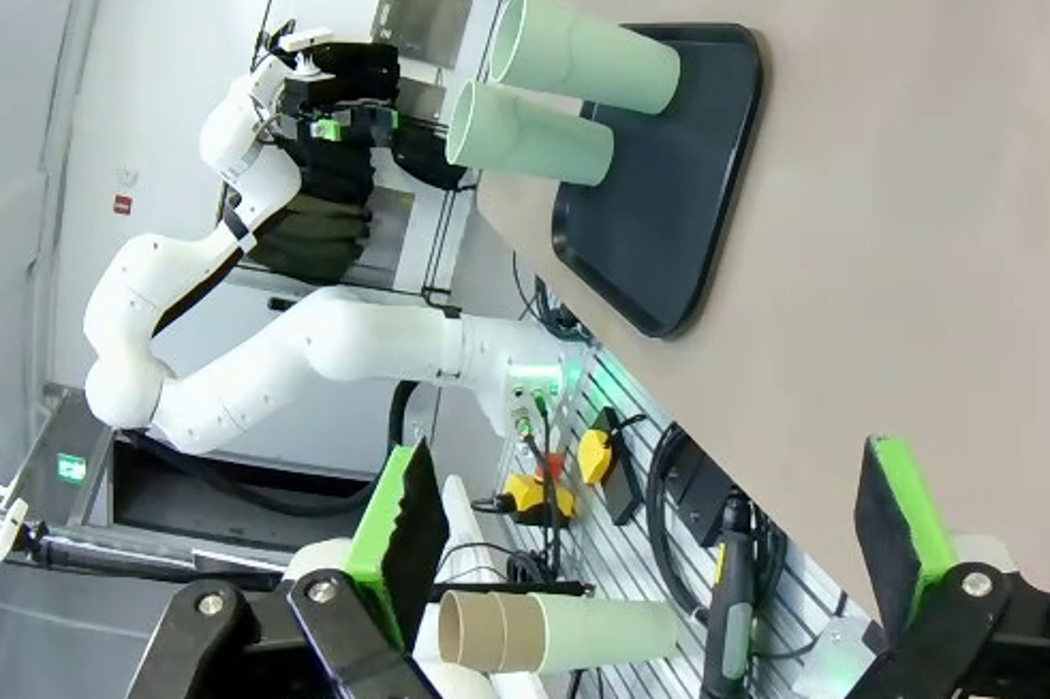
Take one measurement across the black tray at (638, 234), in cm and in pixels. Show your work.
Real span ≈ 26.5 cm
Opposite edges: (613, 305), (697, 24)
Span in the image = √((697 - 613)² + (305 - 24)²) = 293 px
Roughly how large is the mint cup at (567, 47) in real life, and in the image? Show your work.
Real span ≈ 17.3 cm
Opposite edges: (494, 33), (679, 70)
Span in the image = √((679 - 494)² + (70 - 33)²) = 189 px
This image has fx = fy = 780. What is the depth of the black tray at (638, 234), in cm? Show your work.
Depth = focal length × real span / span in the image = 780 × 26.5 / 293 = 70.5 cm
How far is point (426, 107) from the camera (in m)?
4.430
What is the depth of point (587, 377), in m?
1.093
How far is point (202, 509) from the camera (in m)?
4.859
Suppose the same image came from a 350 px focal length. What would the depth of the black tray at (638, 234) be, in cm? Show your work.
Depth = focal length × real span / span in the image = 350 × 26.5 / 293 = 31.7 cm
